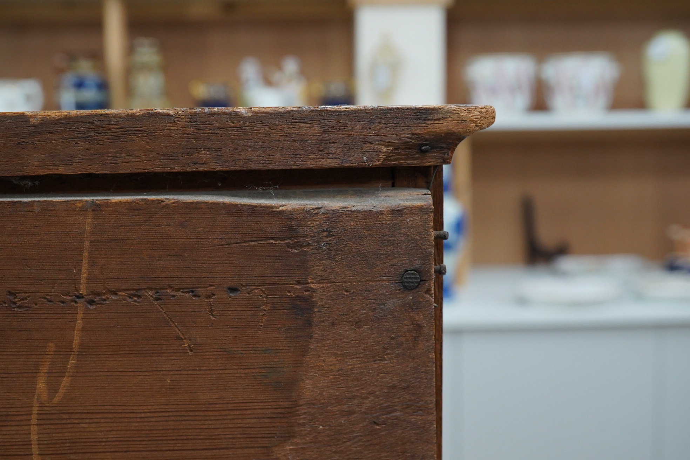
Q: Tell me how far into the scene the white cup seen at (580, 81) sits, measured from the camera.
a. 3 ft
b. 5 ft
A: b. 5 ft
